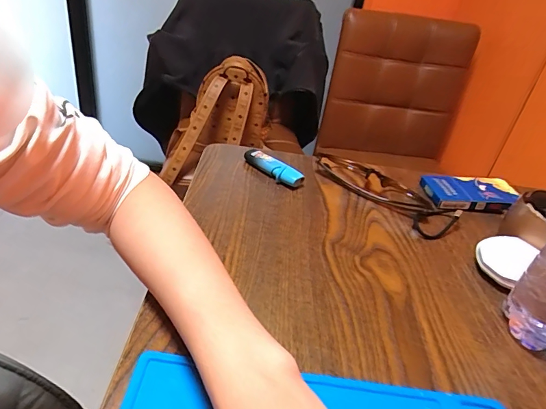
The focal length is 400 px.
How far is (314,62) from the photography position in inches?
49.63

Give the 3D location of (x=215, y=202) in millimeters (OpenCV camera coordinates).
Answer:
(-60, -2, 412)

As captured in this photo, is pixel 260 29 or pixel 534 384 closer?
pixel 534 384

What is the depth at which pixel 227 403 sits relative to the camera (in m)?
0.189

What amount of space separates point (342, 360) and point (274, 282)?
8.1cm

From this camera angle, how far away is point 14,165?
23.5 centimetres

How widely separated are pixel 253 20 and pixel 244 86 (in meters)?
0.387

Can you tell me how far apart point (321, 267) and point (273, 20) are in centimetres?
110.4

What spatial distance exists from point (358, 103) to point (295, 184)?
946mm

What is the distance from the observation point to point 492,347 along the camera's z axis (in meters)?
0.303

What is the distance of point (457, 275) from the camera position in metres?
0.365

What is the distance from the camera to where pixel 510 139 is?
141.6 cm

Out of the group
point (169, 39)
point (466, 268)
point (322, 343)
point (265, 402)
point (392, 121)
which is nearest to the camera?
point (265, 402)

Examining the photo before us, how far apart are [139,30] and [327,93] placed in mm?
813

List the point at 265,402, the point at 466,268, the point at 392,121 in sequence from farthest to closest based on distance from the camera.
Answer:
the point at 392,121, the point at 466,268, the point at 265,402

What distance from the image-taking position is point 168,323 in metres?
0.271

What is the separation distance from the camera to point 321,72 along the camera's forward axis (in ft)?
4.228

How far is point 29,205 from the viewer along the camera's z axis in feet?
0.877

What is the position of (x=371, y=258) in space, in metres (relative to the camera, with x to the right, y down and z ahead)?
(0.089, 0.049, 0.366)

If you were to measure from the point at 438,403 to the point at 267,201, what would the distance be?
9.48 inches

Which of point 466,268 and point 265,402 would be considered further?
point 466,268

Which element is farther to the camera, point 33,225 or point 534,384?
point 33,225

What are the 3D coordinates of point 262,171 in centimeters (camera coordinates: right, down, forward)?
(-1.2, -3.9, 47.0)
